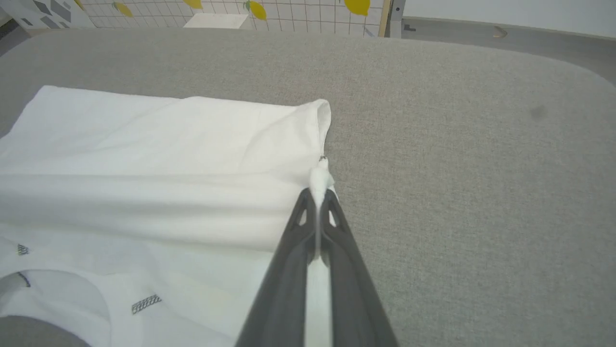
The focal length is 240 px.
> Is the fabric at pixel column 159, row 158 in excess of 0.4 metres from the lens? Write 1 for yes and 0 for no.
0
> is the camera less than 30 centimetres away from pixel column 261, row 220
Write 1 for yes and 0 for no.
1
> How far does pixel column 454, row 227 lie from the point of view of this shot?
18.0 centimetres.
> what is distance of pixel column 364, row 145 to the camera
22.4 centimetres.
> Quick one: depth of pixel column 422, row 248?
17.4 centimetres.
